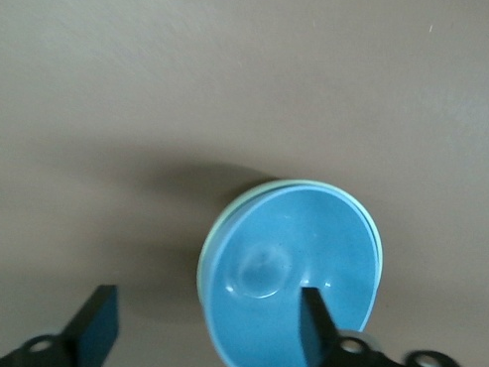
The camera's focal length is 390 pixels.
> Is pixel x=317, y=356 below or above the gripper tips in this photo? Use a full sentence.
In the photo, pixel x=317, y=356 is below the gripper tips.
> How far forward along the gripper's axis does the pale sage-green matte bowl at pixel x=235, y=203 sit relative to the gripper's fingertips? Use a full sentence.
In the pointing direction, the distance still to close between the jaws and the pale sage-green matte bowl at pixel x=235, y=203 is 91 millimeters.
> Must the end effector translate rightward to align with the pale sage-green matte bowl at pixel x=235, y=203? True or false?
True.
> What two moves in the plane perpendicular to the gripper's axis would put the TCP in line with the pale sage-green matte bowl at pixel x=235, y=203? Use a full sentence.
In the end effector's frame, pointing the fingers straight at the pale sage-green matte bowl at pixel x=235, y=203 calls for a shift of 12 millimeters right and 23 millimeters up.
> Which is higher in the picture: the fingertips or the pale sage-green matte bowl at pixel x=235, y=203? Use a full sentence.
In the picture, the pale sage-green matte bowl at pixel x=235, y=203 appears higher than the fingertips.
